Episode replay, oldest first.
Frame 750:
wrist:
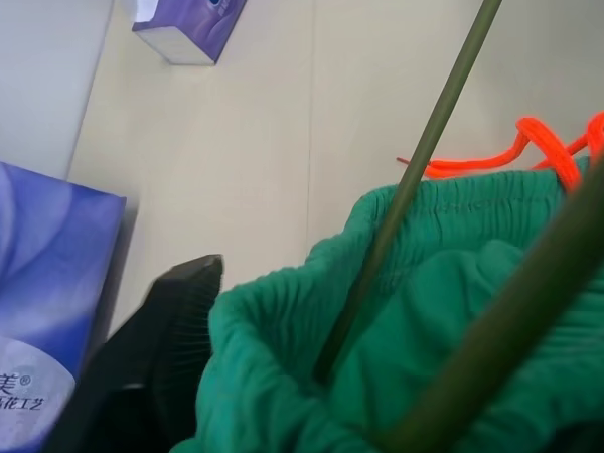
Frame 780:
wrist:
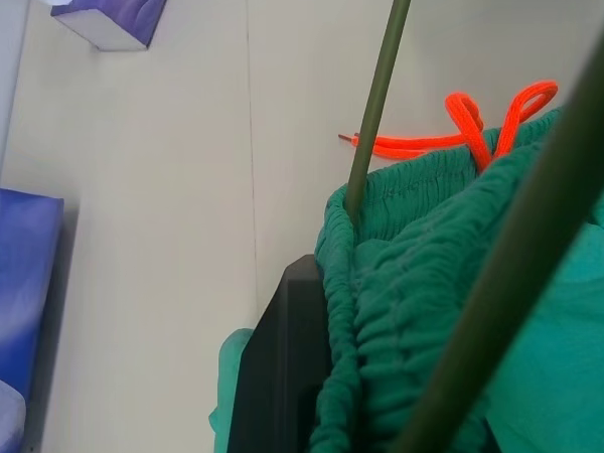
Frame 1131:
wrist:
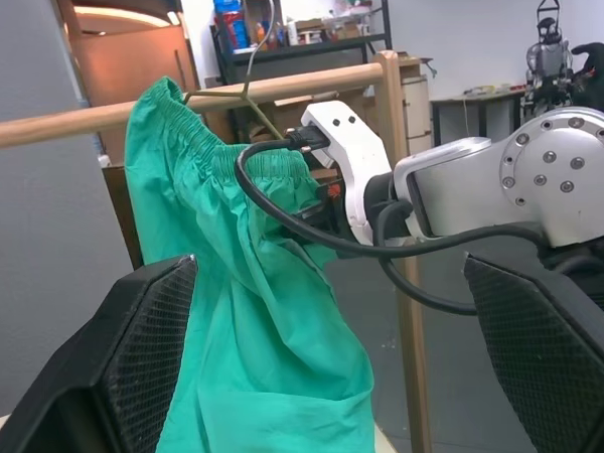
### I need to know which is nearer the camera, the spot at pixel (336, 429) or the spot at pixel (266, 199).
The spot at pixel (266, 199)

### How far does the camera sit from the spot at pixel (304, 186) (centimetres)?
28.1 centimeters

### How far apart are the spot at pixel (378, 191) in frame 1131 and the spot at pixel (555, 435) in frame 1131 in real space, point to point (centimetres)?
19.2 centimeters

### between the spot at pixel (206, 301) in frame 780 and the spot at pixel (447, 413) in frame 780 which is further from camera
The spot at pixel (206, 301) in frame 780

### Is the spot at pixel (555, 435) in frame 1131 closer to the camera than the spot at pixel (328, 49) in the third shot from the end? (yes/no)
Yes

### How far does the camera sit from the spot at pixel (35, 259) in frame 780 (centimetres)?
33.1 centimeters

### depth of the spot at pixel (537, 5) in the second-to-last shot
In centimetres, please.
22.4 centimeters

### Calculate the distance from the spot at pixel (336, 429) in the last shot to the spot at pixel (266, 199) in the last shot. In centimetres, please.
17.1 centimeters

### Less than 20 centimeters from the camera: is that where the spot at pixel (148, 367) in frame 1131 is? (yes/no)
Yes

